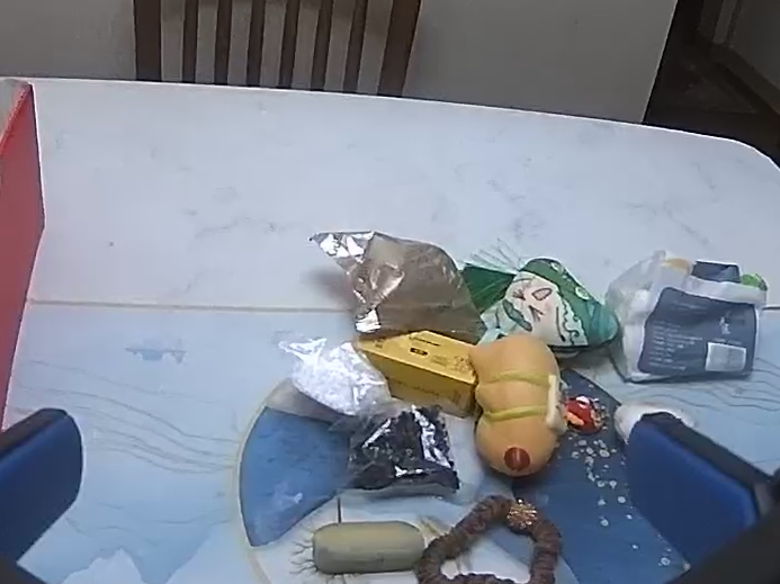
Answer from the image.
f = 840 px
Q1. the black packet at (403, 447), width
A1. 5.3 centimetres.

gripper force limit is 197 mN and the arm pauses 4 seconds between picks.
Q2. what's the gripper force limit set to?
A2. 197 mN

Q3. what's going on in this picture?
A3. a gripper with blue fingers is facing a table with a pile of small items on it, including plastic bags, a yellow box, an orange gourd-shaped toy and a brown scrunchie.

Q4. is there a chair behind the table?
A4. yes, part of a slatted wooden chair shows behind the table.

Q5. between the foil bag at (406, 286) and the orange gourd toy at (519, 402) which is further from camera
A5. The foil bag.

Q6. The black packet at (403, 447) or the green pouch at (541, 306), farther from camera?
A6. The green pouch.

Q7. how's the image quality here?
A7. it's a bit soft and grainy, with fairly dim indoor light.

